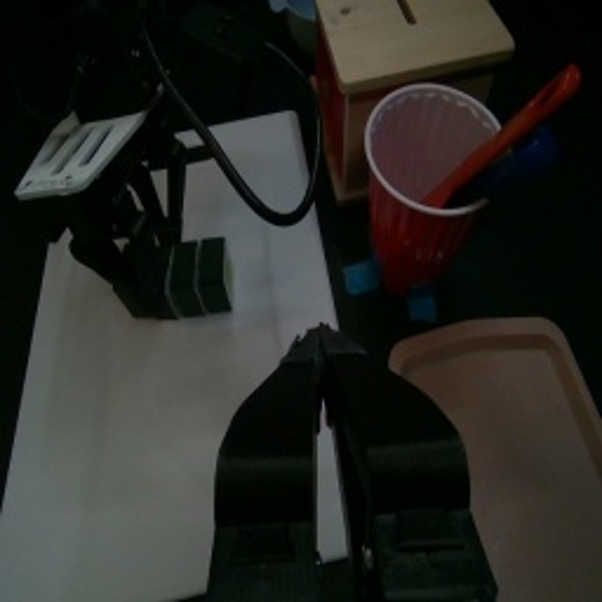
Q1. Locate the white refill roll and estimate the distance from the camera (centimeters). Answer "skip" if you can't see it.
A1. skip

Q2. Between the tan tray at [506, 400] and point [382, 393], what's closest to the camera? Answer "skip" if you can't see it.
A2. Point [382, 393].

